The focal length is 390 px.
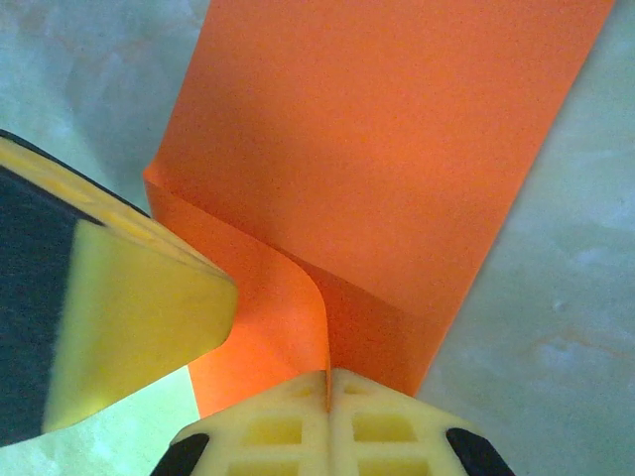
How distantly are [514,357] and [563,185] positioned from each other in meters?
0.037

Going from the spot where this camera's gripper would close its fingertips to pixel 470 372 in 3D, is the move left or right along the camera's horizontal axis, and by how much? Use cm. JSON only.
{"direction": "right", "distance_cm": 3.1}

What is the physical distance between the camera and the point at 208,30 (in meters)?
0.114

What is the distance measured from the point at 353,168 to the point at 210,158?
1.73 inches

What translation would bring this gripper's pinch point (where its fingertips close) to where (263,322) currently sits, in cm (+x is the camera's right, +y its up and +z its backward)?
(-1.7, 1.4, -1.1)

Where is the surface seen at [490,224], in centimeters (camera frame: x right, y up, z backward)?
(3.6, 0.3, -8.2)

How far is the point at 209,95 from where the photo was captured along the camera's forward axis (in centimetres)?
11.3

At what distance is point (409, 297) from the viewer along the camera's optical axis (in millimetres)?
89

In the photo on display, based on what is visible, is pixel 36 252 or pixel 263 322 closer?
pixel 36 252

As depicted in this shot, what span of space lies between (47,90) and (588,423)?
7.63 inches

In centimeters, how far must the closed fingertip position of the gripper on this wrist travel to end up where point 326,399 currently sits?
1.8

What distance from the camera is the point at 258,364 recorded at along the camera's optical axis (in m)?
0.105

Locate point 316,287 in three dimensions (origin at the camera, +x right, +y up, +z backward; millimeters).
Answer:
(-1, -12, -98)

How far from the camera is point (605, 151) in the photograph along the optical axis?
0.244ft

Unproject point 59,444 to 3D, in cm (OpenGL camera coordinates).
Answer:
(-9.5, -7.5, -13.9)

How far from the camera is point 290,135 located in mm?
102

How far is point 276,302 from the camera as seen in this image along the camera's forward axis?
10.2 centimetres

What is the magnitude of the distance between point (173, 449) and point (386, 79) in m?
0.087

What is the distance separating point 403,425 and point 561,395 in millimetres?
34

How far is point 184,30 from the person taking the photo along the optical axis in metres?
0.117

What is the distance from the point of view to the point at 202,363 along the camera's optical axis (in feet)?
0.368

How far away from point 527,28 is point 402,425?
8.4cm

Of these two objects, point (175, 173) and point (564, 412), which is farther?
point (175, 173)

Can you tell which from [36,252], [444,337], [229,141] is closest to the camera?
[36,252]

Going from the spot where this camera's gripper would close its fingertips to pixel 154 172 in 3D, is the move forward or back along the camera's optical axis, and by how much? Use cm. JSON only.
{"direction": "forward", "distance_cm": 2.8}

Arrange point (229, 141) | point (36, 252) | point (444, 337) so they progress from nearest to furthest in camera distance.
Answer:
point (36, 252)
point (444, 337)
point (229, 141)

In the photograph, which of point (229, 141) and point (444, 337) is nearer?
point (444, 337)
